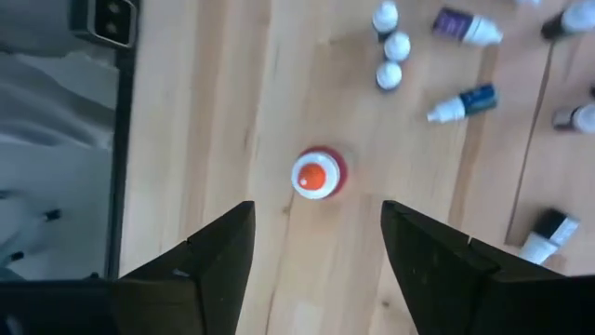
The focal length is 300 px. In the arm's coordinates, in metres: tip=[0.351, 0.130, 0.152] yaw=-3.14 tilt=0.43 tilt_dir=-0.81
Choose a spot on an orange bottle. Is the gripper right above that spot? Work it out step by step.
Orange bottle: at (317, 174)
Going straight down, the gripper lands at: (364, 178)
Error right in the picture ≈ -0.017 m
Error up in the picture ≈ 0.011 m
Picture right, in the arm's axes = (cos(yaw), sin(yaw)) = (cos(-3.14), sin(-3.14)) = (-1.000, -0.002)
Picture up, in the arm's axes = (-sin(yaw), cos(yaw)) = (0.002, -1.000)
Move = error right · picture right + error up · picture up = -0.017 · (-1.000, -0.002) + 0.011 · (0.002, -1.000) = (0.017, -0.011) m
Goal = tip + move = (0.351, 0.130) + (0.017, -0.011) = (0.368, 0.119) m
Length of the move = √(0.017² + (-0.011)²) = 0.02025 m
Lined up (within 0.02 m)? 0.02025 ≥ 0.02, so no
